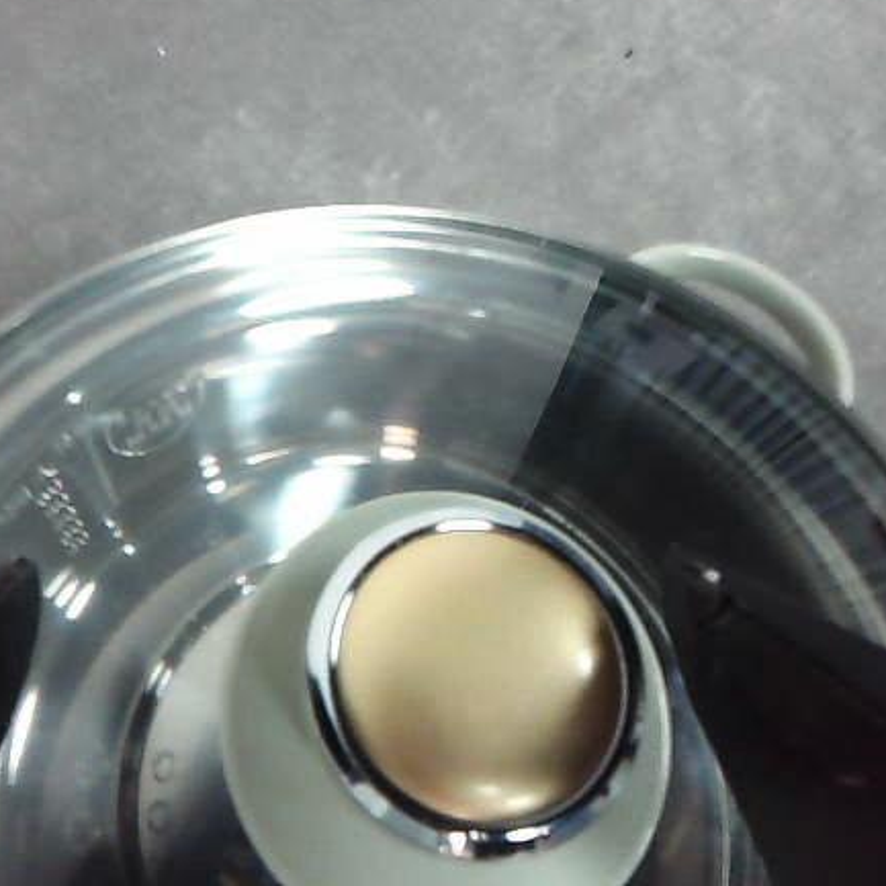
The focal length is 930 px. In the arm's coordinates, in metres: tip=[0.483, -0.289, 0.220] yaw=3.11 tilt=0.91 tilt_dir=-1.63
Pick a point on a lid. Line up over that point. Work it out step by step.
Lid: pixel (258, 375)
Going straight down, the gripper lands at: (352, 584)
Gap right in the picture ~ -0.021 m
Gap up in the picture ~ 0.079 m
Picture right, in the arm's axes = (cos(yaw), sin(yaw)) = (cos(3.11), sin(3.11)) = (-1.000, 0.032)
Picture up, in the arm's axes = (-sin(yaw), cos(yaw)) = (-0.032, -1.000)
Move = gap right * picture right + gap up * picture up = -0.021 * (-1.000, 0.032) + 0.079 * (-0.032, -1.000) = (0.018, -0.080) m
New position = tip + move = (0.483, -0.289) + (0.018, -0.080) = (0.501, -0.369) m
Distance to move = sqrt(0.018**2 + (-0.080)**2) = 0.082 m
Already lined up (within 0.02 m)? 0.082 >= 0.02, so no
